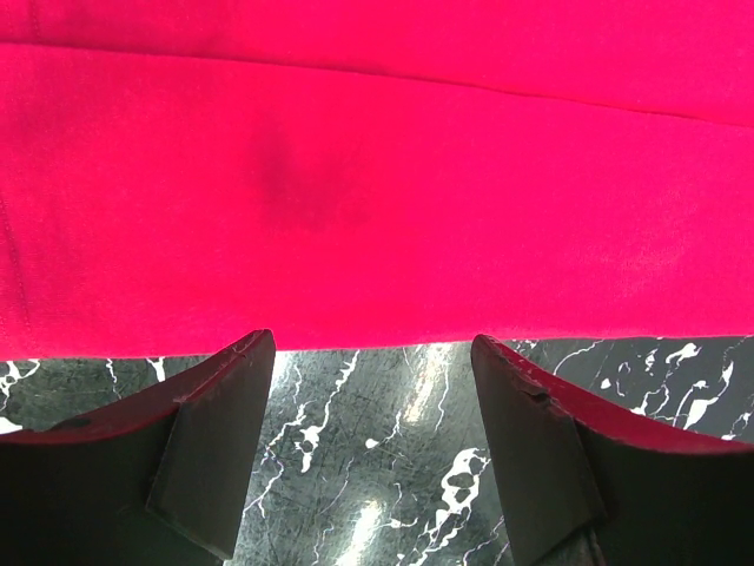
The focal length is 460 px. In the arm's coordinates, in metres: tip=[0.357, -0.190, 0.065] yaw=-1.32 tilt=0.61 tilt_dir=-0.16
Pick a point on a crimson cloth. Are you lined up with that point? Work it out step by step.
Crimson cloth: at (333, 173)
Spot straight below the gripper: (342, 297)
Offset right in the image ~ -0.003 m
Offset up in the image ~ 0.051 m
Image right, in the arm's axes = (cos(yaw), sin(yaw)) = (cos(-1.32), sin(-1.32)) = (0.248, -0.969)
Image up, in the arm's axes = (-sin(yaw), cos(yaw)) = (0.969, 0.248)
Move = offset right * image right + offset up * image up = -0.003 * (0.248, -0.969) + 0.051 * (0.969, 0.248) = (0.049, 0.016) m
Goal = tip + move = (0.357, -0.190) + (0.049, 0.016) = (0.406, -0.174) m
Distance to move = sqrt(0.049**2 + 0.016**2) = 0.052 m
Lined up (within 0.02 m)? 0.052 >= 0.02, so no
